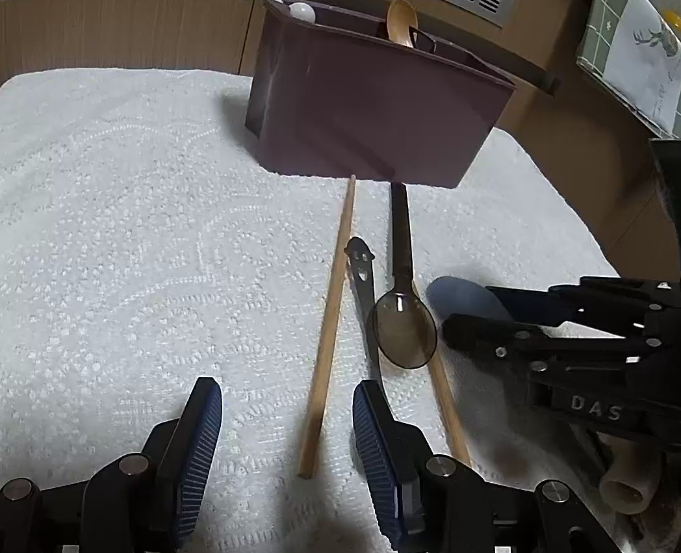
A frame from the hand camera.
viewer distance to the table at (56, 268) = 15.3 cm
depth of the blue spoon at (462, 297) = 23.1 cm
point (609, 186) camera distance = 69.9 cm
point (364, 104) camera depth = 23.9 cm
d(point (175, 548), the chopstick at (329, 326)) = 13.1 cm
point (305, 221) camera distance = 23.4 cm
